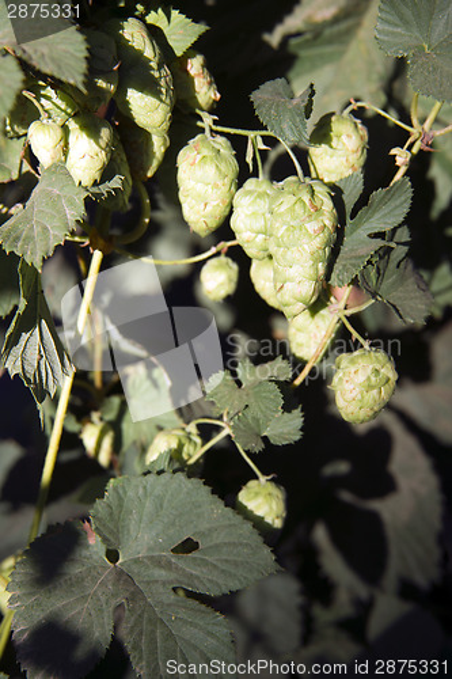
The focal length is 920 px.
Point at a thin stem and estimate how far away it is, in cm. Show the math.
Position in the image: (182, 261)
Edges: (117, 251), (238, 243)
Size in pixels = √((238 − 117)² + (251 − 243)²) = 121 px
Physical size ≈ 4.5 cm
Depth = focal length × physical size ÷ size in pixels = 920 × 4.5 ÷ 121 = 34.2 cm
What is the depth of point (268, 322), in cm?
41.3
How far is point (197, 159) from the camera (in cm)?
29.4
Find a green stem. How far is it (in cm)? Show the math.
Position in the image: (379, 112)
Edges: (350, 103), (414, 128)
Size in pixels = √((414 − 350)² + (128 − 103)²) = 69 px
Physical size ≈ 2.3 cm
Depth = focal length × physical size ÷ size in pixels = 920 × 2.3 ÷ 69 = 30.7 cm
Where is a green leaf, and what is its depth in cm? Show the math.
Position in the image: (369, 226)
Edges: (331, 283), (407, 179)
Size in pixels = √((407 − 331)² + (283 − 179)²) = 129 px
Physical size ≈ 4.3 cm
Depth = focal length × physical size ÷ size in pixels = 920 × 4.3 ÷ 129 = 30.7 cm
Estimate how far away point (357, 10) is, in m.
0.375
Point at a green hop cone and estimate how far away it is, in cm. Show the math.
Position in the image: (300, 242)
Edges: (295, 315), (306, 181)
Size in pixels = √((306 − 295)² + (315 − 181)²) = 134 px
Physical size ≈ 4.1 cm
Depth = focal length × physical size ÷ size in pixels = 920 × 4.1 ÷ 134 = 28.1 cm
